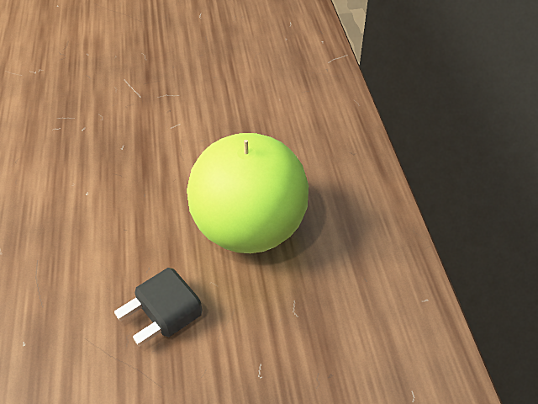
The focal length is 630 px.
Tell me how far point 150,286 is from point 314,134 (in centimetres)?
19.4

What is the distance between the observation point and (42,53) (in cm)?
57.8

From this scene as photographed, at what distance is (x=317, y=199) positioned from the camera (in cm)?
46.0

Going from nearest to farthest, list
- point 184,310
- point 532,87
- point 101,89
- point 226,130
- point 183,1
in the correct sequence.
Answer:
point 184,310 → point 226,130 → point 101,89 → point 183,1 → point 532,87

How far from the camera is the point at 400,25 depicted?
1318 millimetres

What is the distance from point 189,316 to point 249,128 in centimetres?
18.5

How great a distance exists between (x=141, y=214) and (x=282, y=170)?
0.404ft

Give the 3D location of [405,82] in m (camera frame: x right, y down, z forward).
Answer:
(0.290, -0.254, 1.331)

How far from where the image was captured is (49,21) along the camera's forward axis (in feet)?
2.01

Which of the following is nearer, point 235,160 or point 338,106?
point 235,160

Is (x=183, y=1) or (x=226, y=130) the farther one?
(x=183, y=1)

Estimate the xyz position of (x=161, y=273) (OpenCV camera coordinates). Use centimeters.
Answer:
(-6.7, 4.5, 39.5)

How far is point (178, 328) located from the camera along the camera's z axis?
0.38m

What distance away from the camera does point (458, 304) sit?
15.81 inches

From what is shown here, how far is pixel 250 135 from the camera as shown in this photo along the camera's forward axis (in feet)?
1.32

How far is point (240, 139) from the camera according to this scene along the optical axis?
0.40 meters

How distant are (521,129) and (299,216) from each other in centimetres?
60.1
